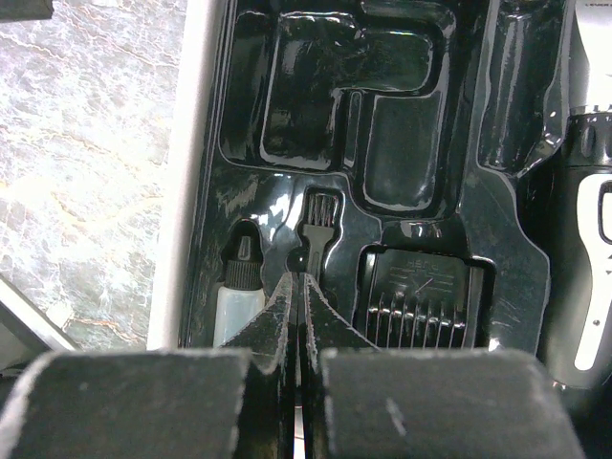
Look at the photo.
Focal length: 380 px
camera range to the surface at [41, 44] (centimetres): 23
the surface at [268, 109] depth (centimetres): 19
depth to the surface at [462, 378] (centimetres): 3
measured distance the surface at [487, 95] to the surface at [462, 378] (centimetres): 14
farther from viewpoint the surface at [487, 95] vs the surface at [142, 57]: surface at [142, 57]
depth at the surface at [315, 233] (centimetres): 15
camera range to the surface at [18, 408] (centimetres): 3
